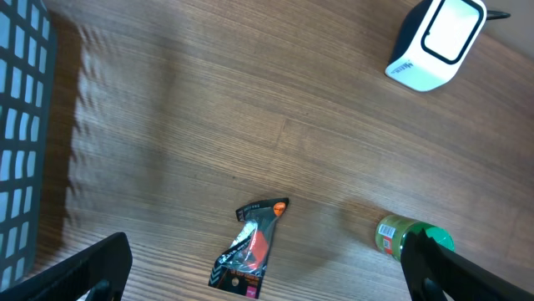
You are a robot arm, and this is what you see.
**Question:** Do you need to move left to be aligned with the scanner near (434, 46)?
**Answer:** No.

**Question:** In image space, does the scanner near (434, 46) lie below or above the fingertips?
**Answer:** Above.

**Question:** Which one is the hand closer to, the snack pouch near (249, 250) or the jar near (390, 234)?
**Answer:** snack pouch

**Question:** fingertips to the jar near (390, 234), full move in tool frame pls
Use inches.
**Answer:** 7.0 to the right, 8.2 down and 8.9 forward

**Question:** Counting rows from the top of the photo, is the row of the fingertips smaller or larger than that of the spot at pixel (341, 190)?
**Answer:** Larger.

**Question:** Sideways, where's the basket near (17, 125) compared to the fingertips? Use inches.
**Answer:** 8.9 to the left

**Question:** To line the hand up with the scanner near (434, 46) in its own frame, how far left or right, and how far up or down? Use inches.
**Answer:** 9.4 to the right and 1.5 up

